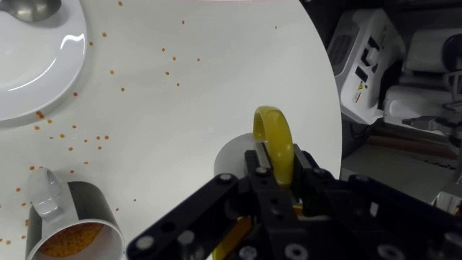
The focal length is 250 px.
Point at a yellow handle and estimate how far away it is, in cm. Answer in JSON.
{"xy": [271, 131], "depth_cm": 15.6}
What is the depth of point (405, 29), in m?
2.17
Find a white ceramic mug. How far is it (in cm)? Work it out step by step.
Position in the image: (69, 203)
Edges: (29, 213), (112, 213)
Size in pixels = 112 - 29 = 83 px
Actual size ≈ 9.7 cm
Depth = focal length * actual size / size in pixels = 250 * 9.7 / 83 = 29.2 cm
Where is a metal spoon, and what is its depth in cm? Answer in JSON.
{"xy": [29, 10], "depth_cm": 24.5}
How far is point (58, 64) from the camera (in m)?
0.28
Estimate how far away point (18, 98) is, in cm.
26.7
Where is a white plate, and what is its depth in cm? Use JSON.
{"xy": [44, 44], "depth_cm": 27.0}
